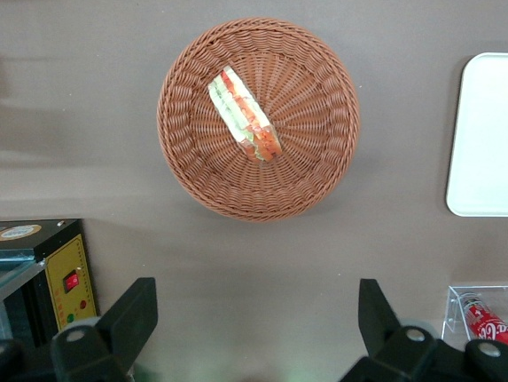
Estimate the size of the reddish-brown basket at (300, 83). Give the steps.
True size ≈ 28.8 cm
Opposite edges: (257, 18), (257, 220)
Apparent size = 220 - 18 = 202 px
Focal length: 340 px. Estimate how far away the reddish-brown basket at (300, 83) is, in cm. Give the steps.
Depth = focal length · true size / apparent size = 340 · 28.8 / 202 = 48.5 cm
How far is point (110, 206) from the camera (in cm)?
58.1
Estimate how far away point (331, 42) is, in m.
0.521
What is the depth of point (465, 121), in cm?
54.9
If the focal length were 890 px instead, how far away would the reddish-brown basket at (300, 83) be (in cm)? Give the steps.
Depth = focal length · true size / apparent size = 890 · 28.8 / 202 = 126.9 cm
